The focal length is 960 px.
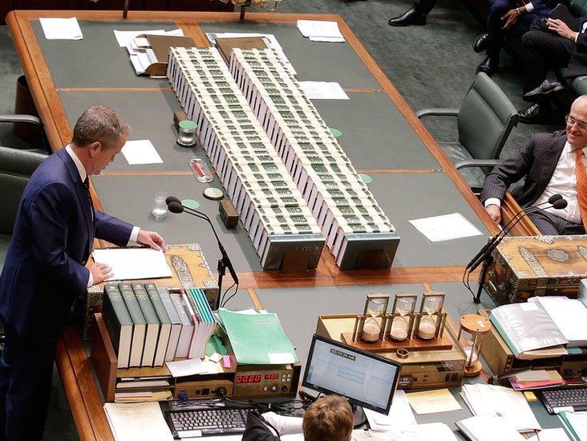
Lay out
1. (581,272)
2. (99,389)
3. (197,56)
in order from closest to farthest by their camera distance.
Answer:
(99,389) < (581,272) < (197,56)

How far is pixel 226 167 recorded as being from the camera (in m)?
5.21

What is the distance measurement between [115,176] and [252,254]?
952mm

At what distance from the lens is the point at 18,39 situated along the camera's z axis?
6429 millimetres

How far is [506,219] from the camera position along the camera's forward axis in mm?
5563

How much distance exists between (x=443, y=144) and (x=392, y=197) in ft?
4.45

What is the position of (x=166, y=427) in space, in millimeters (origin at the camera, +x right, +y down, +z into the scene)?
(-492, 802, 3755)

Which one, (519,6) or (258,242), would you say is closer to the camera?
(258,242)

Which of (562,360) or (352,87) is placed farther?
(352,87)

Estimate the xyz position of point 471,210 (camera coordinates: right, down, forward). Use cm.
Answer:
(102, -6, 550)

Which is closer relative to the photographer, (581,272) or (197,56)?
(581,272)

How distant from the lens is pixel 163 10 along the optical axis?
8.89 m

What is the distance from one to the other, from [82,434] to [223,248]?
3.32 ft

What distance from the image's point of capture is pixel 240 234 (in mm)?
4957

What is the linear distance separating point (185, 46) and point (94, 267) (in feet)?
8.80

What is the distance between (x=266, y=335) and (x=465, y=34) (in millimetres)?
6501

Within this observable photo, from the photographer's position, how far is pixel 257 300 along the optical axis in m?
4.50

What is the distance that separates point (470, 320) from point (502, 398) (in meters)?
0.37

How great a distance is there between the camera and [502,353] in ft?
14.0

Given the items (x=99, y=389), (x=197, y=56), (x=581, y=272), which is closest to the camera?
(x=99, y=389)

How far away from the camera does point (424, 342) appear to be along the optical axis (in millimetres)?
4182

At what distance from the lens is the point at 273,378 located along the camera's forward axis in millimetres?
3956

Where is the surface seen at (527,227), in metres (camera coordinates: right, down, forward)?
(1.32, 0.04, 5.42)
